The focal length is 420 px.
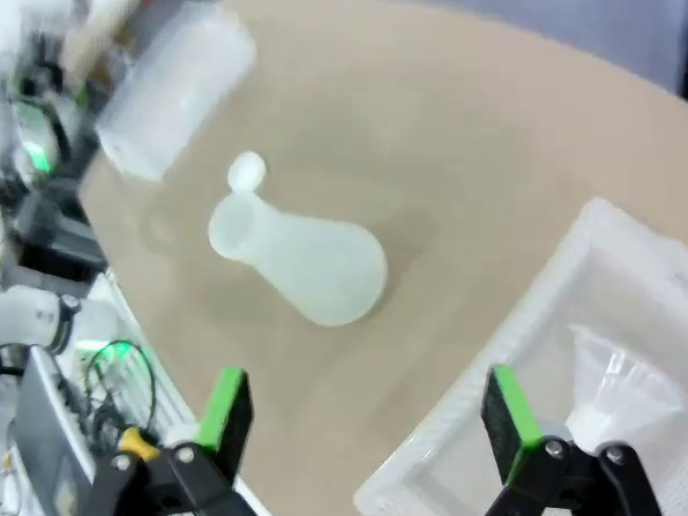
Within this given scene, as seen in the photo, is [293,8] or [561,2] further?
[561,2]

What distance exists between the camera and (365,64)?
49.3 centimetres

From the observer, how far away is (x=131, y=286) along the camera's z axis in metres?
0.59

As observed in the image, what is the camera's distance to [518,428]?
0.10m

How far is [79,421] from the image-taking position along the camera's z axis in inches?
29.42

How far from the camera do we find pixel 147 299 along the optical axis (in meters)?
0.56

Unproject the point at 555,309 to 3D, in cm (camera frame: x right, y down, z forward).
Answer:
(18.1, 4.4, 32.4)

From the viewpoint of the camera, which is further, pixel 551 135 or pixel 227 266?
pixel 227 266

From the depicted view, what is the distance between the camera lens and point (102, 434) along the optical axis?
0.72 metres

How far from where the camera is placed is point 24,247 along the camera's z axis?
189.4 centimetres

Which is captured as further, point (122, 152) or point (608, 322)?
point (122, 152)

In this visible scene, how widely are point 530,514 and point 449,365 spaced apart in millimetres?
295

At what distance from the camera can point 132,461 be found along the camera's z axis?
8.7cm

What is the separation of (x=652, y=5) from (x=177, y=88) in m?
1.62

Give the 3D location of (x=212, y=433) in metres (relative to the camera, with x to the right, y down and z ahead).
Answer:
(-0.036, 0.047, 0.102)

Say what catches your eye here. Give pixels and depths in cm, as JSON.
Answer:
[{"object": "flask", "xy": [307, 264], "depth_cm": 31.7}, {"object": "funnel", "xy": [623, 391], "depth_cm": 27.9}]

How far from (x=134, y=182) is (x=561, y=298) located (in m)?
0.68

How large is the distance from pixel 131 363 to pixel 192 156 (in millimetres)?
435
